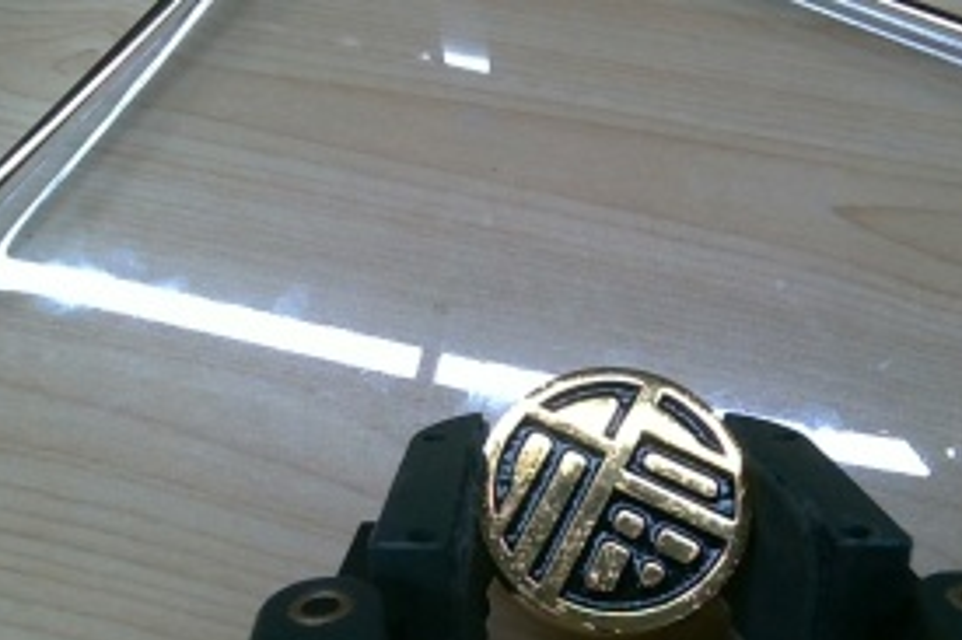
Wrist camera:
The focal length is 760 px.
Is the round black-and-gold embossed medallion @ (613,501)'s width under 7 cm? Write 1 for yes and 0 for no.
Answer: 1
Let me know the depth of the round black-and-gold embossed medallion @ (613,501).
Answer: 0.086 m
